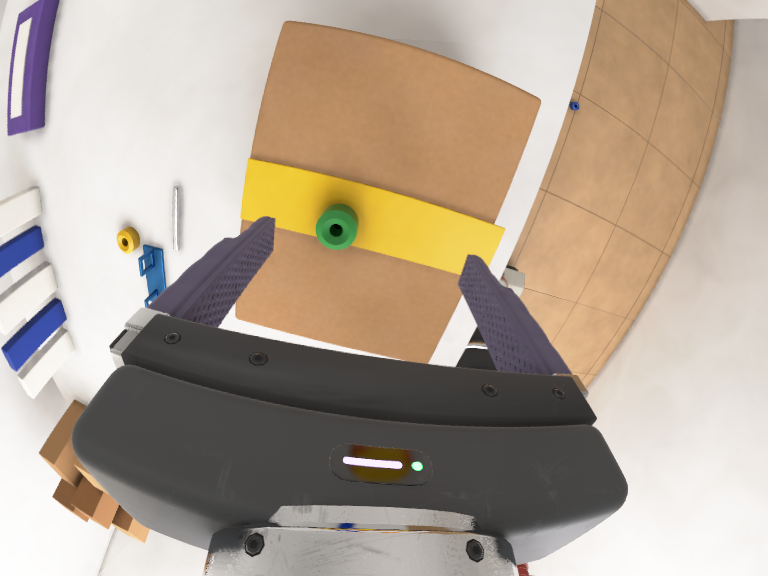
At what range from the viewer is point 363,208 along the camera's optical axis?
0.910 ft

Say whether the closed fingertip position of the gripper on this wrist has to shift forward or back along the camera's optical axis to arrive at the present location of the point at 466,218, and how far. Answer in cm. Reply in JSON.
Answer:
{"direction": "forward", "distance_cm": 7.5}

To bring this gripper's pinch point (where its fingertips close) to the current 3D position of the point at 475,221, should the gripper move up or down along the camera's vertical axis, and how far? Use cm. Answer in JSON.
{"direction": "up", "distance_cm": 3.8}

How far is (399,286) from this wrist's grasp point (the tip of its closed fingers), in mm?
119

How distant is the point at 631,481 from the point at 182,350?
2064mm

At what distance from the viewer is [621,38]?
77.4cm

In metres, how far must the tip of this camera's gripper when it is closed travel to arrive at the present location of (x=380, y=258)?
0.099

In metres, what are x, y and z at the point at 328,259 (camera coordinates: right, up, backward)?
(-0.054, 0.028, -0.306)

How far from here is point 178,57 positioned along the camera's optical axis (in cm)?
32.5

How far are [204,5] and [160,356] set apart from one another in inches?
21.30

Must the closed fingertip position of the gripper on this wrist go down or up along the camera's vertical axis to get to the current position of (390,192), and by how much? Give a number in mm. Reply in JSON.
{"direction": "up", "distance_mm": 60}

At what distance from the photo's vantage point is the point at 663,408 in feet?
3.678

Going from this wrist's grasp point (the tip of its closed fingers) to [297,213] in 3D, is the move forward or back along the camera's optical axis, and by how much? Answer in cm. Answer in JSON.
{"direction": "forward", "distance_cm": 7.2}

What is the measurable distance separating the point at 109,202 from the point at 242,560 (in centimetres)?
68.1

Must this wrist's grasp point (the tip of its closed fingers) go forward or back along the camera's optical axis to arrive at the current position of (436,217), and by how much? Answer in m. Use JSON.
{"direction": "forward", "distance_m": 0.075}

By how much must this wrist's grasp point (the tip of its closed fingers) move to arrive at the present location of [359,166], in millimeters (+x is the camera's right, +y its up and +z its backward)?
(-12, 81, -55)

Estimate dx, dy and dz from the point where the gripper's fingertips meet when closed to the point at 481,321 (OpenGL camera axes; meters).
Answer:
(0.063, -0.043, 0.038)

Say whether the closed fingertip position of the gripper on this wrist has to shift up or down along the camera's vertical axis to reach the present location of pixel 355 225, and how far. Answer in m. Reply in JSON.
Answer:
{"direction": "up", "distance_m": 0.028}

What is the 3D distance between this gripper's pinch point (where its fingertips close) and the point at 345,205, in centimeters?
8.6

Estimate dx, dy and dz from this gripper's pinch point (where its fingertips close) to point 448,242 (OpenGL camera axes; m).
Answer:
(0.070, 0.019, -0.087)
